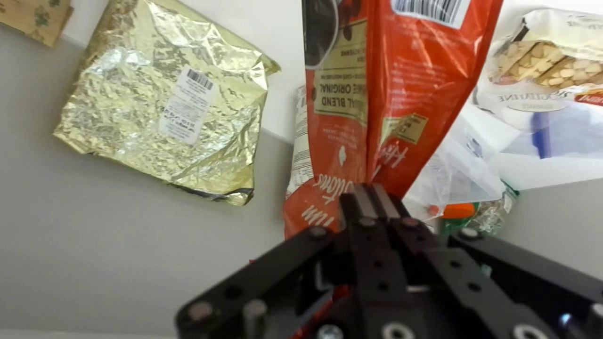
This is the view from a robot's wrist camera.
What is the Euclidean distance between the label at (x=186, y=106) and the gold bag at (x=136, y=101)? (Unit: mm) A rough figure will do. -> 69 millimeters
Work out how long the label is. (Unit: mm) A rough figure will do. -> 110 millimeters
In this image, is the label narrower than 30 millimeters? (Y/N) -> N
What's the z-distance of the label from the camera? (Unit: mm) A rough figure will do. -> 509 millimeters
